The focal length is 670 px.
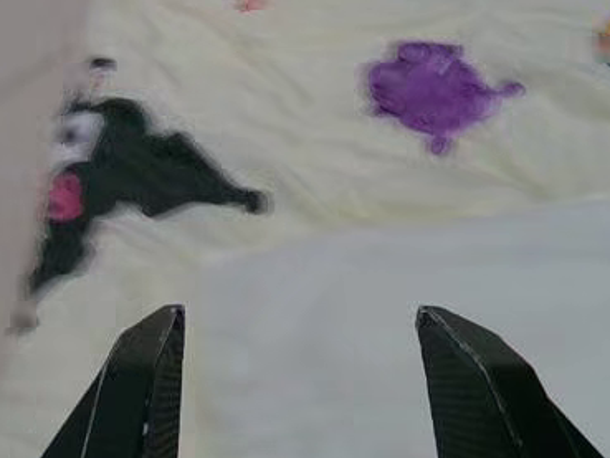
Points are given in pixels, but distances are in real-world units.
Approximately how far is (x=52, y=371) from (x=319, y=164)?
22.6 cm

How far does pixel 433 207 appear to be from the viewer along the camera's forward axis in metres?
0.45

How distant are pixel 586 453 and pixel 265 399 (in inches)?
11.89

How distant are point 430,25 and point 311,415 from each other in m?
0.34

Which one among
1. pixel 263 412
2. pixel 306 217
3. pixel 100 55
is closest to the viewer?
pixel 263 412

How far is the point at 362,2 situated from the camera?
22.86 inches

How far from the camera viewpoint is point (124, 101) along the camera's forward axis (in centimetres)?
49.8

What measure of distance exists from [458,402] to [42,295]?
0.36 m

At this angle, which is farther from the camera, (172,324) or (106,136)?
(106,136)

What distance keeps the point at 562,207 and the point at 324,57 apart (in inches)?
8.75

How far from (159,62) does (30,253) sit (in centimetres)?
18.6

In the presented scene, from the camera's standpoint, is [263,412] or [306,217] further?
[306,217]

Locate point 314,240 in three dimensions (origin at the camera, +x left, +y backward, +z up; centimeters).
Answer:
(-0.6, -43.4, -0.8)

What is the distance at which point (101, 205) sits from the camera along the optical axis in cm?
44.4

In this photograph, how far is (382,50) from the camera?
54.5 centimetres

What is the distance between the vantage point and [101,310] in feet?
1.31

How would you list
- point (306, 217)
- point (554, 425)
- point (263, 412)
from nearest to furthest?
point (554, 425) → point (263, 412) → point (306, 217)

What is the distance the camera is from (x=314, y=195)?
1.504 ft

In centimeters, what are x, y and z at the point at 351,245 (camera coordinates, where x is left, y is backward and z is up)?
(-2.9, -43.0, -1.1)

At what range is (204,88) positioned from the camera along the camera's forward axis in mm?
525

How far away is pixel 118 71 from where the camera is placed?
526 millimetres

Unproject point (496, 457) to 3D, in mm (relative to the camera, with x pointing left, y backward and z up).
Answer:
(-23, -83, -28)

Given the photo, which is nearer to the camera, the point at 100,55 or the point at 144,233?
the point at 144,233
